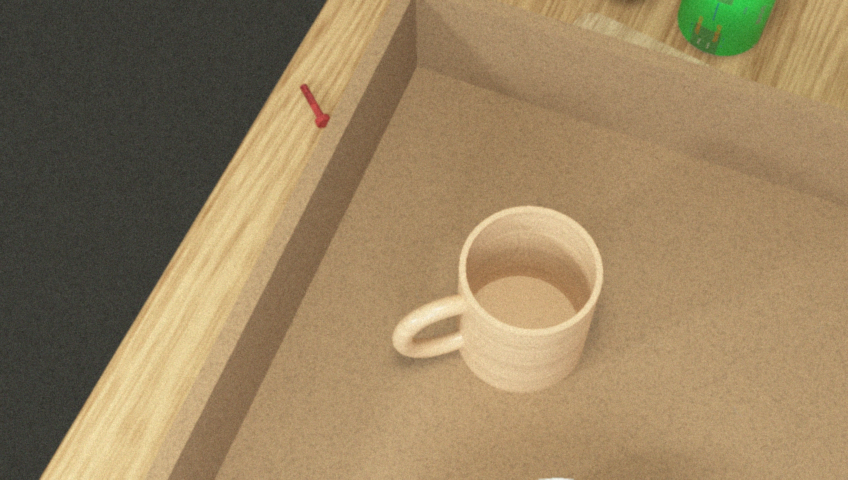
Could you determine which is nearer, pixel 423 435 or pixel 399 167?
pixel 423 435

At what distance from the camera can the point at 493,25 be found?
2.197 feet

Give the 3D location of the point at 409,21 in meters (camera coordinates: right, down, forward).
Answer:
(-0.008, -0.123, 0.680)

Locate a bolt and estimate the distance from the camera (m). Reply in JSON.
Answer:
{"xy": [315, 107], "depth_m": 0.716}

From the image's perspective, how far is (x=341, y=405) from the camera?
0.64m

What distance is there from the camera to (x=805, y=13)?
755 millimetres

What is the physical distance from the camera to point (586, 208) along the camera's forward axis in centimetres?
68.8

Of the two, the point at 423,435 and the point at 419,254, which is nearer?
the point at 423,435

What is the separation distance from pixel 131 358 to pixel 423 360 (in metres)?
0.16

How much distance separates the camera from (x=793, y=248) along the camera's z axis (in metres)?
0.68

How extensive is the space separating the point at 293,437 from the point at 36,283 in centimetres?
90.7

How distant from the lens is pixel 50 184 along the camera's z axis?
4.935 feet

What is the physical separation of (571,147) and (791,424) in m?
0.20

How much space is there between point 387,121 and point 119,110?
927 mm

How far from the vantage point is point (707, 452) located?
0.62 meters

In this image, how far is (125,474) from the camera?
622 mm

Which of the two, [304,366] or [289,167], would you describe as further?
[289,167]

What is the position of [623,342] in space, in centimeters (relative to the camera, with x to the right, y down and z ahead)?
(10.7, 5.5, 65.0)
